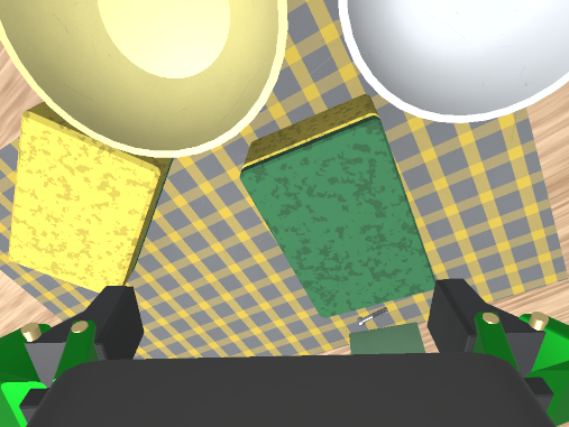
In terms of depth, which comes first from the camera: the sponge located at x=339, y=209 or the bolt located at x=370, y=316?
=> the sponge
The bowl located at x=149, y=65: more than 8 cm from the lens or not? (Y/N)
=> Y
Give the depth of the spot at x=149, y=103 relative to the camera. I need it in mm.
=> about 167 mm
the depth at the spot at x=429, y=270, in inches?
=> about 7.0 in
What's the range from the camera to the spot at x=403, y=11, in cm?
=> about 14.9 cm
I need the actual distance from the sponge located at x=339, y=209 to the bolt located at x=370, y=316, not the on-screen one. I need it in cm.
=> about 10.7 cm
